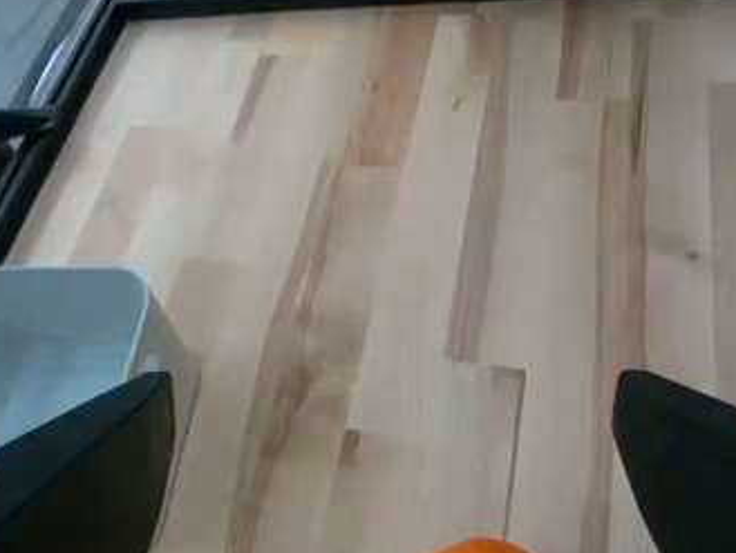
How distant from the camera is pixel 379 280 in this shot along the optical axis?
16.51 inches

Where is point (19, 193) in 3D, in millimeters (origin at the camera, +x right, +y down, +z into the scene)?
(-252, -60, 508)

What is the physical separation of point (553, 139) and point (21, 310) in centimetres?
34.3

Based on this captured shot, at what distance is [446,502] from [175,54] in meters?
0.404

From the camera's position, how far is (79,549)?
0.074 meters

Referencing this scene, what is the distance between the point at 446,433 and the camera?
1.197 ft

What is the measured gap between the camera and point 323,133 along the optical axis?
0.488 meters

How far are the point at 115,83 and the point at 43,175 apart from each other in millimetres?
97

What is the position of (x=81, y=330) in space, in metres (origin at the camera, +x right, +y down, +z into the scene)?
(-0.177, 0.033, 0.439)

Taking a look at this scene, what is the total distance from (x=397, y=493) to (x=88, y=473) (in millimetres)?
295

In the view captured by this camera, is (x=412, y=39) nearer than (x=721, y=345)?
No

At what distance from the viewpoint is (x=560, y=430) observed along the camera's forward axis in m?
0.354

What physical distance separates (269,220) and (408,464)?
18.2 centimetres

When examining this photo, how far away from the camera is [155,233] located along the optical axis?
0.475 m

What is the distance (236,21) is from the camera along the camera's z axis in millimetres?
570

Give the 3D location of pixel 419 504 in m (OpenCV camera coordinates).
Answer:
(0.024, 0.110, 0.350)

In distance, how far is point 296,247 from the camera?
44.5 cm

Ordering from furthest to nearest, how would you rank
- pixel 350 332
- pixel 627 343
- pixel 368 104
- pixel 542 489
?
pixel 368 104, pixel 350 332, pixel 627 343, pixel 542 489

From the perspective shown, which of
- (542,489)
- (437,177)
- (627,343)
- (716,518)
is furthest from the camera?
(437,177)

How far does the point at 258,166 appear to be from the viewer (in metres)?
0.485

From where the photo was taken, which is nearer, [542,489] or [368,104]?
[542,489]

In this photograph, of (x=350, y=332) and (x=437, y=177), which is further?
(x=437, y=177)

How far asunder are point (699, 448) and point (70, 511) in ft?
0.234
